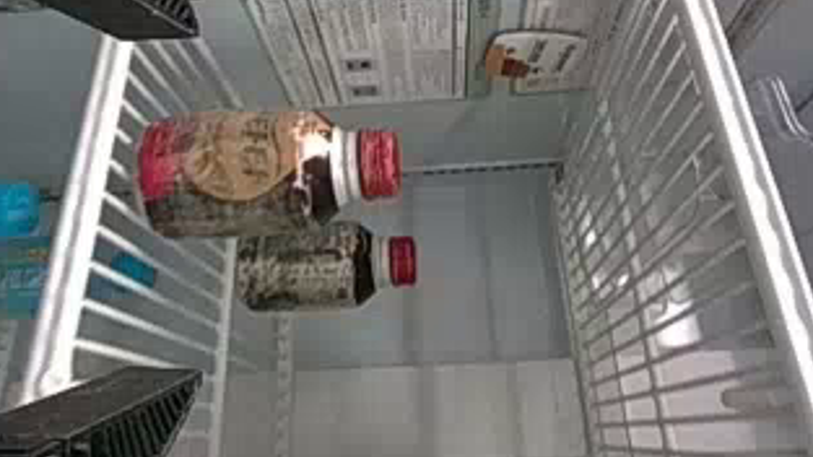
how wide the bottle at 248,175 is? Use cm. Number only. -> 5.9
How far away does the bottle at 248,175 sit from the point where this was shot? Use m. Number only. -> 0.270
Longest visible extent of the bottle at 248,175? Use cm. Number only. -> 12.6
